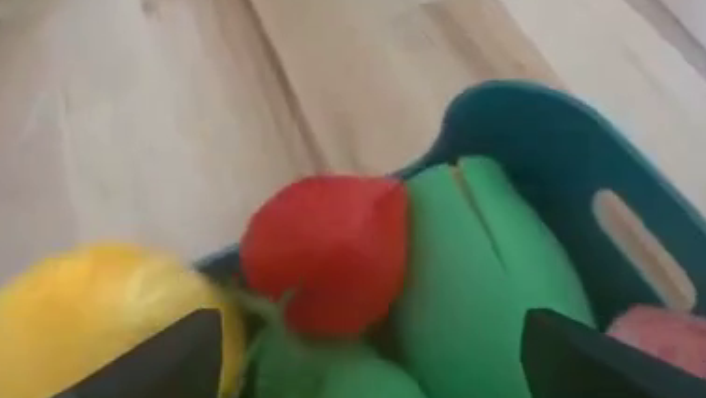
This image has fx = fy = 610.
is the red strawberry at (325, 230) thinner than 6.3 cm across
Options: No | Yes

Yes

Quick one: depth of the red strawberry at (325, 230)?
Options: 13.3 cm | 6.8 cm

13.3 cm

